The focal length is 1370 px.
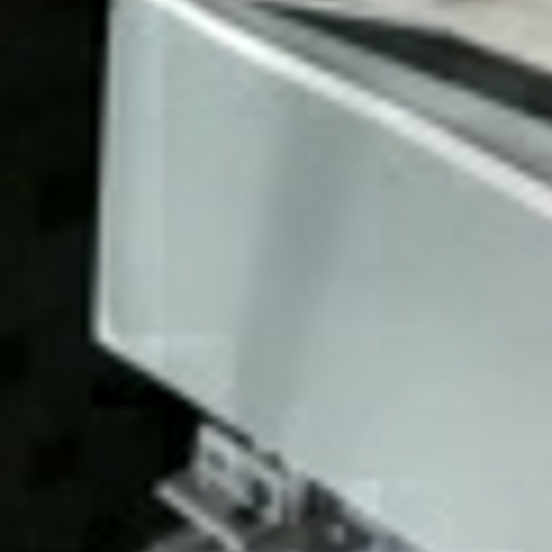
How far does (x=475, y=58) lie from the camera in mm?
254

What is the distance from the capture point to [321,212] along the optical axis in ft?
1.42

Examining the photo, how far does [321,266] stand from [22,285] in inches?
8.91

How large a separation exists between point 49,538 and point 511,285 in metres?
0.40

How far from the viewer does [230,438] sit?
0.53 meters

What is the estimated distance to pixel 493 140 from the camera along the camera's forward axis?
15.09 inches

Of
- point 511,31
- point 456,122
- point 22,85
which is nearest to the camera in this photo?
point 511,31

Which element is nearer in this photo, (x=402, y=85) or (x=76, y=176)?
(x=402, y=85)

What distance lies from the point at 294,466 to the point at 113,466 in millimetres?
266

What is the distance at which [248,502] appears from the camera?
1.730ft

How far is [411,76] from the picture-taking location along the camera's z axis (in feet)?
1.30

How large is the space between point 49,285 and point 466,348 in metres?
0.28

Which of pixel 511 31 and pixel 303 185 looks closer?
pixel 511 31

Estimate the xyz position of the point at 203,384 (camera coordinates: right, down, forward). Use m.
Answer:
(-0.027, 0.040, 0.501)

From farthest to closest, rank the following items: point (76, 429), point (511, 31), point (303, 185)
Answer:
point (76, 429), point (303, 185), point (511, 31)

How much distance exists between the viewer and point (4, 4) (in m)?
0.56

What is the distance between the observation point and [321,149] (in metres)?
0.43

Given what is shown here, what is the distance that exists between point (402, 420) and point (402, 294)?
4.4cm

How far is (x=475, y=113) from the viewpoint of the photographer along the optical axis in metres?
0.39

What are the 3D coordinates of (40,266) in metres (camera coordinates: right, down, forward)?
(-0.108, -0.004, 0.629)

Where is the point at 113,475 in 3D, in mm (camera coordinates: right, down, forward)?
(-88, 108, 732)

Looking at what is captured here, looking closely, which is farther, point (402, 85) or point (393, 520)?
point (393, 520)
